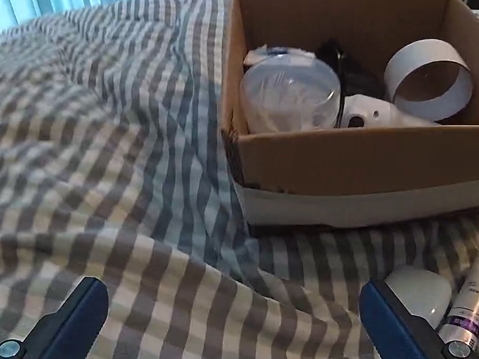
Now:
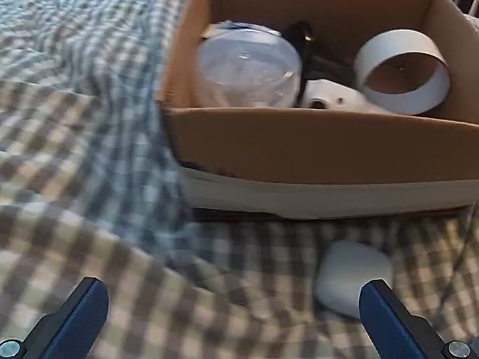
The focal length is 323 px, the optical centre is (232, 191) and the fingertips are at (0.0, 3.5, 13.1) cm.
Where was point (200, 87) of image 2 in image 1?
[249, 112]
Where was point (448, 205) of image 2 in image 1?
out of view
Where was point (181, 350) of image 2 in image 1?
[255, 356]
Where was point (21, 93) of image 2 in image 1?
[73, 126]
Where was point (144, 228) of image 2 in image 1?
[207, 246]
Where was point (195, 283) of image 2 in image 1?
[262, 294]
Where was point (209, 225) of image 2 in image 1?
[267, 240]
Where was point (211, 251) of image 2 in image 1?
[272, 263]
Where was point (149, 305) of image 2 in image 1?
[225, 316]
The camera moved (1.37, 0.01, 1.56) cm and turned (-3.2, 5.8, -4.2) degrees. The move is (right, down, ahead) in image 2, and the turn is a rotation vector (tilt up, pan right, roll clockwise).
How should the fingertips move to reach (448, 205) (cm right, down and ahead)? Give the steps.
Same point in image 1: out of view, so can't triangulate
Depth ≈ 19.1 cm
Right of the camera ≈ 15.3 cm
Down from the camera ≈ 1.0 cm
Offset = (right, down, depth) − fingertips = (15.3, 1.0, 19.1) − (0.0, 3.5, 13.1) = (15.3, -2.5, 6.0) cm
Between the fingers? no
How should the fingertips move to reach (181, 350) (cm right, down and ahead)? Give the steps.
Same point in image 1: (255, 356)
Lens distortion: too large to triangulate
Depth ≈ 13.6 cm
Right of the camera ≈ -2.4 cm
Down from the camera ≈ 7.4 cm
Offset = (right, down, depth) − fingertips = (-2.4, 7.4, 13.6) − (0.0, 3.5, 13.1) = (-2.4, 3.9, 0.5) cm
Between the fingers? no
